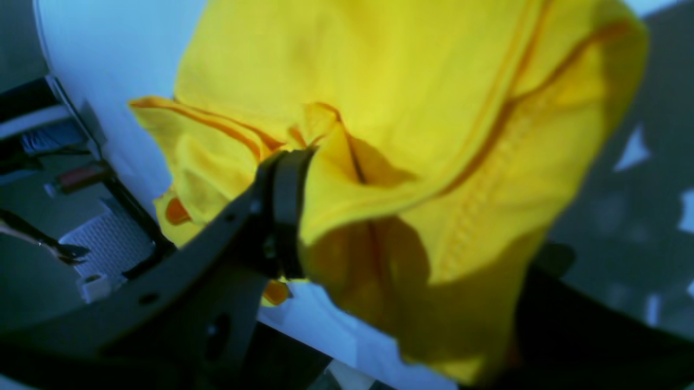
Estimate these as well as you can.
<question>distance from the spot at pixel (x=599, y=262) to the spot at pixel (x=572, y=233)? Measure in m. Roughly is fine.</question>
<answer>0.01 meters</answer>
<question>How far is the spot at pixel (x=599, y=262) from where the picture was taken? Measure in m. Roughly is fine.</question>
<answer>0.08 meters</answer>
<question>Distance, the spot at pixel (x=594, y=192) to the spot at pixel (x=114, y=112)? Measure in m. Roughly is fine.</question>
<answer>0.58 meters</answer>
<question>Distance between the spot at pixel (x=662, y=277) and the spot at pixel (x=635, y=164) please
Measure in m. Roughly is fine.</question>
<answer>0.03 meters</answer>
<question>Give me the depth of the spot at pixel (x=635, y=164). Measure in m. Roughly is fine.</question>
<answer>0.07 meters</answer>
<question>Is the spot at pixel (x=114, y=112) nearer the camera than the spot at pixel (x=662, y=277), or is it the reverse?</question>
<answer>The spot at pixel (x=662, y=277)</answer>
<question>What distance separates the spot at pixel (x=594, y=192) from the camera? Measure in m. Roughly is fine.</question>
<answer>0.08 meters</answer>
